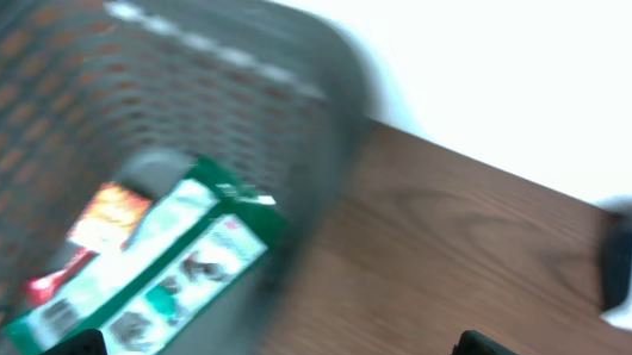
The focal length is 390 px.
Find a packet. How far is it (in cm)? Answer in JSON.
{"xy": [48, 323], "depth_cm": 41.0}
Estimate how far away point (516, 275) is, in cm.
47.7
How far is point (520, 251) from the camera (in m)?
0.489
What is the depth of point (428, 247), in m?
0.491
